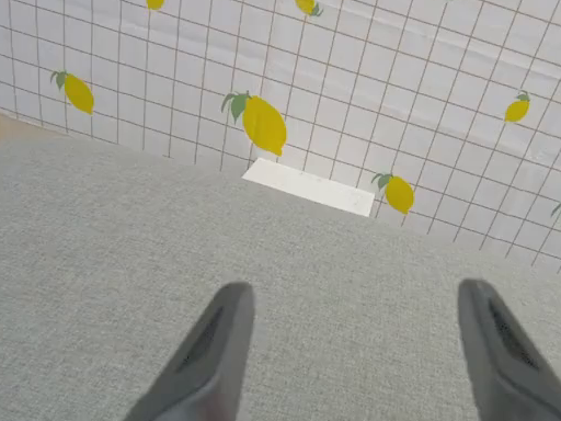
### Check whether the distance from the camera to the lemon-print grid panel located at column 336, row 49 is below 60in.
Yes

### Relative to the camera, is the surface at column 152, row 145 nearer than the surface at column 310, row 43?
No

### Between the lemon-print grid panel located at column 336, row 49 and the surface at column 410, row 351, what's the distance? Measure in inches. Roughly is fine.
25in

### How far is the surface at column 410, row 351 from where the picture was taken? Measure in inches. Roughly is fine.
11in

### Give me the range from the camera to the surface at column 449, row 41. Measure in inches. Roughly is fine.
31in

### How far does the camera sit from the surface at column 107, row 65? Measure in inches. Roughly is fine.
37in

